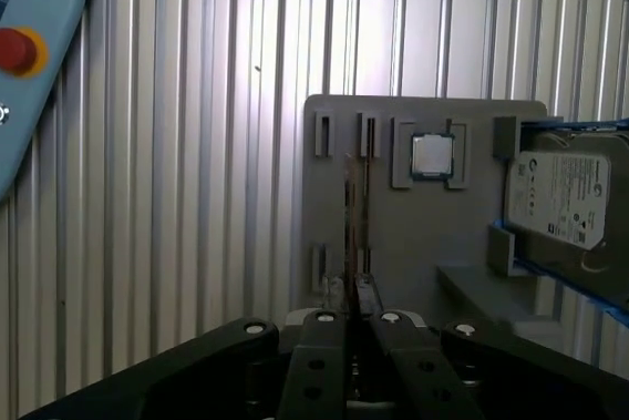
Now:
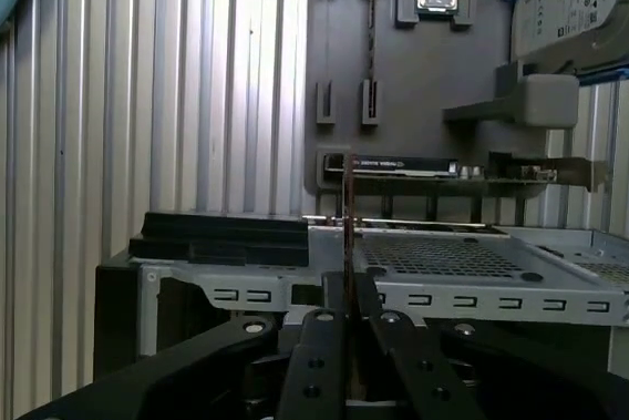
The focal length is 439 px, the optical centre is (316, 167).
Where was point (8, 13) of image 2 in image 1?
[8, 187]
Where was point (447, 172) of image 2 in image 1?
hidden
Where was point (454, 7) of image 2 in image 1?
[448, 171]
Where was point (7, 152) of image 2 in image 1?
[9, 308]
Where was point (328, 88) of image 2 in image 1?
[322, 253]
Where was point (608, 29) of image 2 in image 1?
[595, 258]
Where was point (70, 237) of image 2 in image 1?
[73, 388]
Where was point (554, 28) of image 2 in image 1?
[545, 219]
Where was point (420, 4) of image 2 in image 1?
[414, 169]
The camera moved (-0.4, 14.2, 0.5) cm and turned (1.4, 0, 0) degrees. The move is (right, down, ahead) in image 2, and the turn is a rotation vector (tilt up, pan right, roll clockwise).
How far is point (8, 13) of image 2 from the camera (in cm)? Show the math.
Same point in image 1: (8, 187)
Lens distortion: small
With the camera's turn undone = (8, 187) rotated by (-1.4, 0, 0) degrees = (8, 198)
Disparity in y = 198 - 13 = 185 px
Pixels from centre = 198 - 167 = 31 px
Depth = (focal length * move down - pixels from centre * move ahead) / disparity = (439 * 14.2 - 31 * 0.5) / 185 = (6233.8 - 15.5) / 185 = 6218.3 / 185 = 33.6 cm
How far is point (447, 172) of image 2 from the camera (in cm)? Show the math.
Same point in image 1: hidden, so can't triangulate
Depth ≈ 29.7 cm
